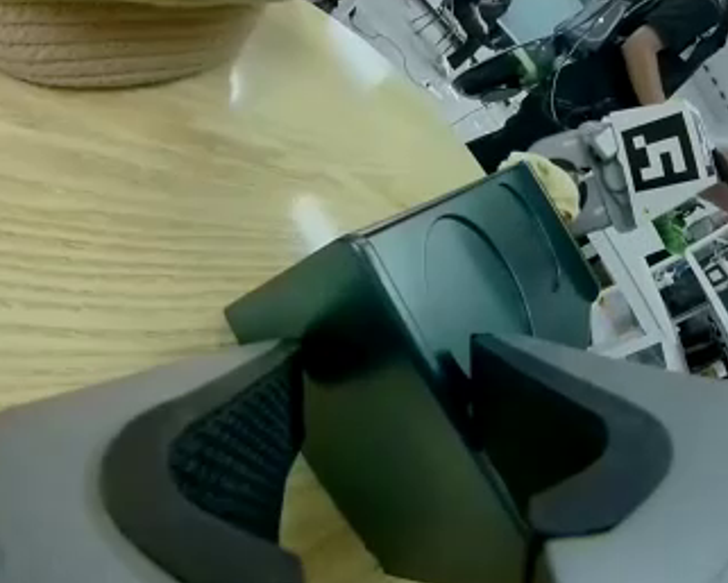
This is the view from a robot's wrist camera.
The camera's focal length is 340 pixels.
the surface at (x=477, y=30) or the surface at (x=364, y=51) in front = the surface at (x=364, y=51)
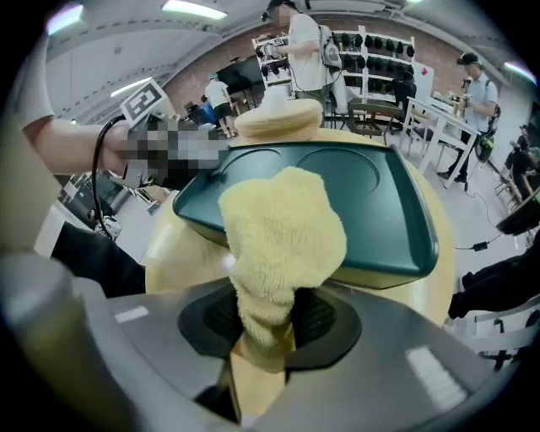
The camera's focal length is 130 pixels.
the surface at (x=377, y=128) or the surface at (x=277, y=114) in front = the surface at (x=277, y=114)
